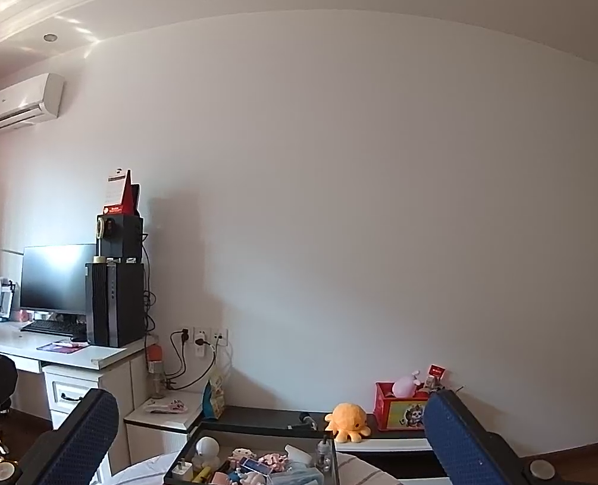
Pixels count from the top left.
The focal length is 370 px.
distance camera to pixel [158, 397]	1.55 m.
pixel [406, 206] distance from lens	1.74 m.
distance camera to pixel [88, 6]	1.55 m.
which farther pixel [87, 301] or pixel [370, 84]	Pixel [370, 84].
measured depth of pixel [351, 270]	1.72 m.
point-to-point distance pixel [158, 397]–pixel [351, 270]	1.12 m.
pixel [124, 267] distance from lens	1.49 m.
